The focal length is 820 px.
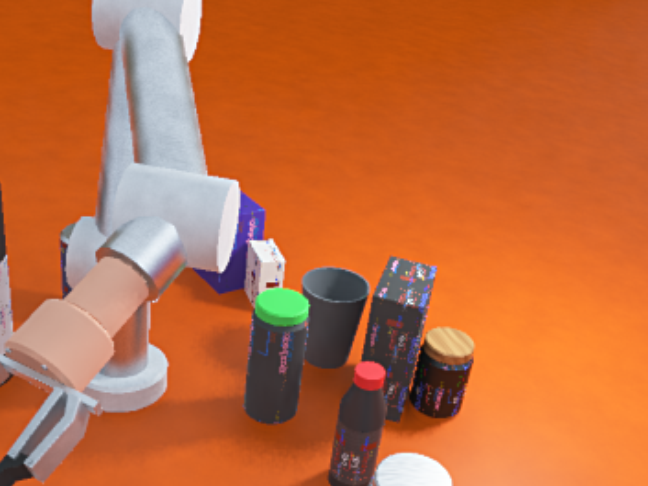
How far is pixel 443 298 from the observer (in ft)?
4.090

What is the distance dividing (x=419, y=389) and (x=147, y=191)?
0.453 metres

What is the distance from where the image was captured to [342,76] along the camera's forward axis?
2.217 metres

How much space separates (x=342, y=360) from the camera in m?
1.052

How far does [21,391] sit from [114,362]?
0.391 ft

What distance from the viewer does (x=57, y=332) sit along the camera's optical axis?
0.598m

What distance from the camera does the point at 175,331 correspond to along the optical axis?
1086 millimetres

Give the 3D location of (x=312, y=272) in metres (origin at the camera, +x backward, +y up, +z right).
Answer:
(-1.049, -0.038, -0.013)

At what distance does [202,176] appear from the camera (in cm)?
69.3

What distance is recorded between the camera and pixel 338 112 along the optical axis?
6.394 ft

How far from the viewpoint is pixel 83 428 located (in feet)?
1.917

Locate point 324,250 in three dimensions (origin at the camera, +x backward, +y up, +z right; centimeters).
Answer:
(-133.5, -1.2, 0.1)

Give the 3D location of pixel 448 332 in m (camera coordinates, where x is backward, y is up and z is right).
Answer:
(-0.980, -0.109, 0.151)

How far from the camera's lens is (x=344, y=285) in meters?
1.068
